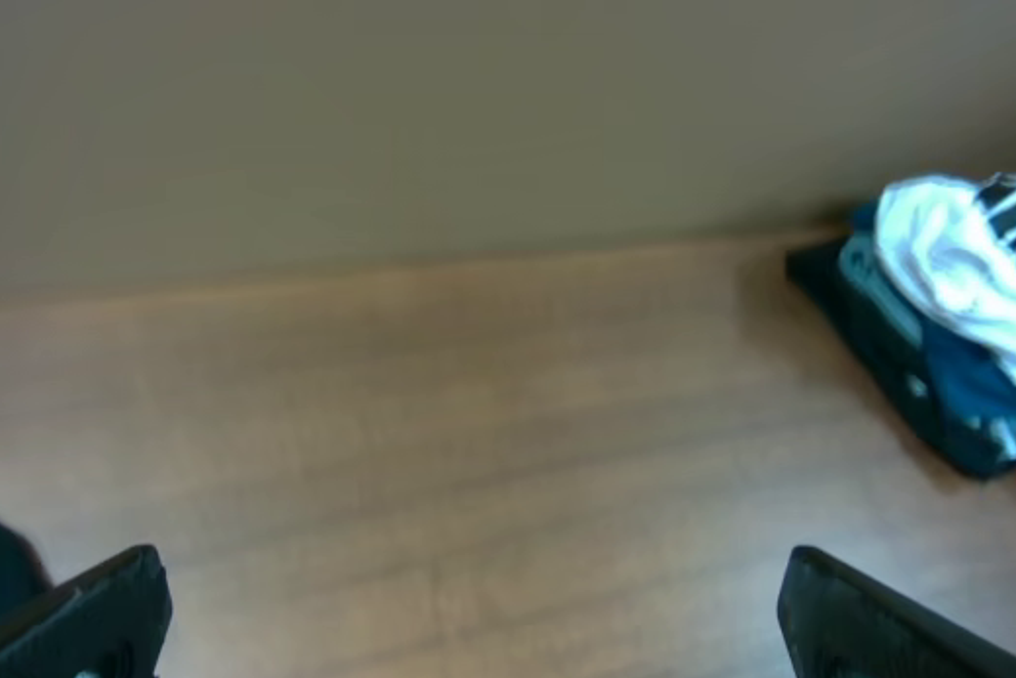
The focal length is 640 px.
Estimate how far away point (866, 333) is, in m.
0.606
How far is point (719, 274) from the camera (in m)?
0.660
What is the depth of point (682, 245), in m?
0.678
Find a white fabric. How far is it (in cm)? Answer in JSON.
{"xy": [1007, 305], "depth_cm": 51.4}
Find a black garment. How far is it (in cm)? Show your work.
Position in the image: (893, 360)
Endpoints: (809, 246), (982, 477)
Size in the image = sqrt((982 - 809)**2 + (477 - 246)**2) = 289 px
Real size ~ 26.1 cm
Distance from the camera = focal length * real size / size in the image = 640 * 26.1 / 289 = 57.8 cm
